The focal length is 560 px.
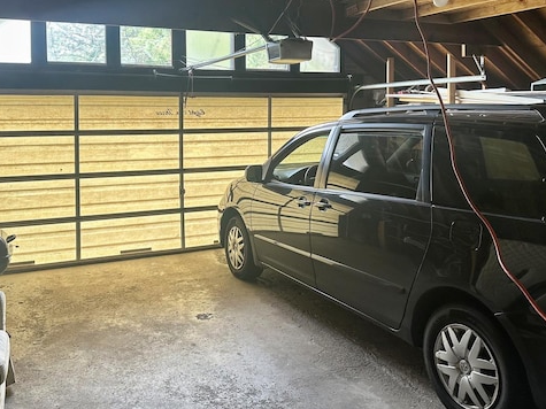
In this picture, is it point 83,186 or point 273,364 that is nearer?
point 273,364

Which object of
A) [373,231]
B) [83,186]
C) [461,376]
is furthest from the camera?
[83,186]

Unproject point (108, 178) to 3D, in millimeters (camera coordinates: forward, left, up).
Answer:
(6642, 1955, 307)

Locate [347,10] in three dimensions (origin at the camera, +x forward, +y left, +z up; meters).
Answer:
(4.95, -0.65, 1.68)

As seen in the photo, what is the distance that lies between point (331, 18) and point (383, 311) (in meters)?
2.66

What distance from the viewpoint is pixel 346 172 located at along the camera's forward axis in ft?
13.1

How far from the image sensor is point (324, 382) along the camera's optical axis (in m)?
3.49

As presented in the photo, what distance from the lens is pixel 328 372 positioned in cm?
362

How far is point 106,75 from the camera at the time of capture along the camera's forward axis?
643cm

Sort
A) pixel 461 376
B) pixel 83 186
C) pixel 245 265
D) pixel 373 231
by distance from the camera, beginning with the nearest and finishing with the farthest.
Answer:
pixel 461 376, pixel 373 231, pixel 245 265, pixel 83 186

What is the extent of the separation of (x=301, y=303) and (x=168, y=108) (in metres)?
3.20

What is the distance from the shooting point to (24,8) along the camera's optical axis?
12.3 ft

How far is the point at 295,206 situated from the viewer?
14.6 ft

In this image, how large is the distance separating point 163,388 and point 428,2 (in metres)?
3.93

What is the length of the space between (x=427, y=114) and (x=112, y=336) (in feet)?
9.11

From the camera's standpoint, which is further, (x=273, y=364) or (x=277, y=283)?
(x=277, y=283)

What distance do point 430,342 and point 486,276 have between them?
23.6 inches

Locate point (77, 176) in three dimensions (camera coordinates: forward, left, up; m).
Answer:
(6.48, 2.27, 0.33)

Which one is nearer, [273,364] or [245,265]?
[273,364]

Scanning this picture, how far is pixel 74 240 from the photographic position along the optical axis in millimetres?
6506

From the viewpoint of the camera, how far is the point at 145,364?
3740mm

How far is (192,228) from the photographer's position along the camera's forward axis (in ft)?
23.6

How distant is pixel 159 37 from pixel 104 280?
10.1 ft
